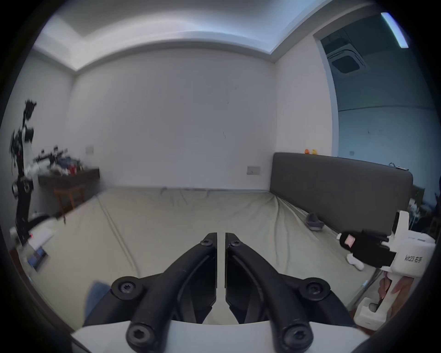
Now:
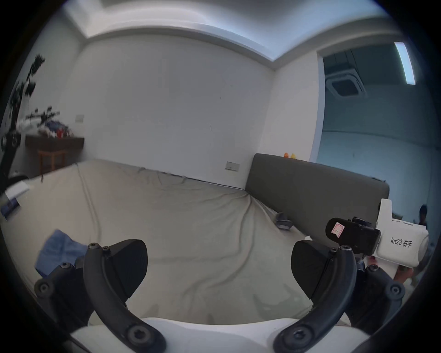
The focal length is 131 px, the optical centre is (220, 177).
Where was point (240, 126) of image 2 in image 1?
[253, 127]
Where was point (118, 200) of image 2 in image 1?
[148, 232]
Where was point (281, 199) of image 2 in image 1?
[309, 198]
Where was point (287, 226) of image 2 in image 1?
[319, 227]
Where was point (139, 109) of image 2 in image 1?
[148, 131]
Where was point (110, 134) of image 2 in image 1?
[124, 161]
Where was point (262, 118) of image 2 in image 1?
[274, 114]
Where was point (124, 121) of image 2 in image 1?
[135, 145]
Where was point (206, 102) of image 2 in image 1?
[214, 110]
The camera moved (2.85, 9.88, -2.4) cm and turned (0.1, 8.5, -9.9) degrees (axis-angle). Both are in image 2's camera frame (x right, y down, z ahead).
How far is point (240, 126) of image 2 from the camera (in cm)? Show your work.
In image 1: (253, 127)
Lens distortion: small
With the camera's turn undone = (253, 127) rotated by (-0.1, -8.5, 9.9) degrees = (241, 133)
Disparity in y = 133 - 126 = 7 px, too small to triangulate
Estimated depth ~ 152.6 cm
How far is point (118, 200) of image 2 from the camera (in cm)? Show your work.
In image 1: (148, 232)
Lens distortion: too large to triangulate
Estimated depth ~ 57.3 cm
